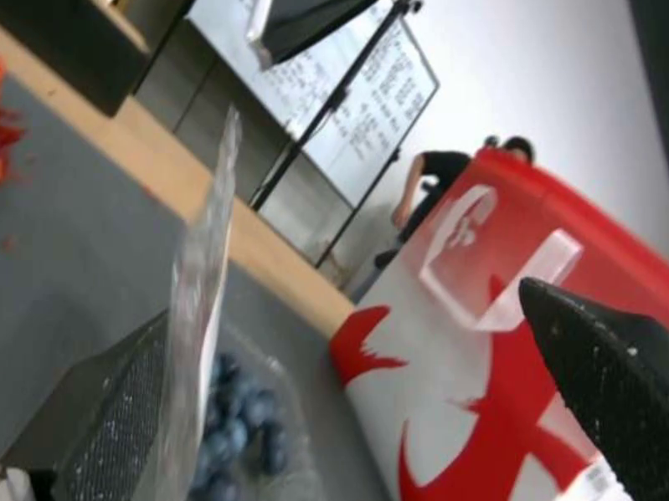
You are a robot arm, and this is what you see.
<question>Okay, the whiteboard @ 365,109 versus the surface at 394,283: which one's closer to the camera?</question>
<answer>The surface at 394,283 is nearer the lens.</answer>
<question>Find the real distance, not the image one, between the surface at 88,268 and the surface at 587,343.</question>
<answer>The distance is about 289mm.</answer>
